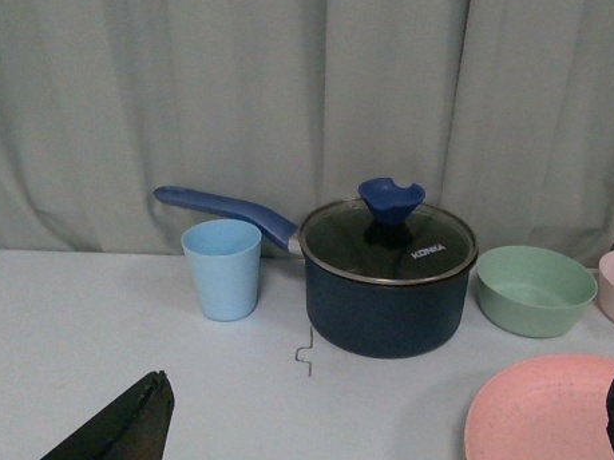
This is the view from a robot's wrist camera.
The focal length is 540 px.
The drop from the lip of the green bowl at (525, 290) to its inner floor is 0.041 m.
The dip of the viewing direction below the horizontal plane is 26 degrees.
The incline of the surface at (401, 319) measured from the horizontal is 84 degrees.
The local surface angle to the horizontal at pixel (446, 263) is 15 degrees.
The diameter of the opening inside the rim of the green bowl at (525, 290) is 0.114 m.
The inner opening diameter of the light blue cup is 0.068 m.
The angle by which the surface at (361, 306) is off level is 83 degrees.
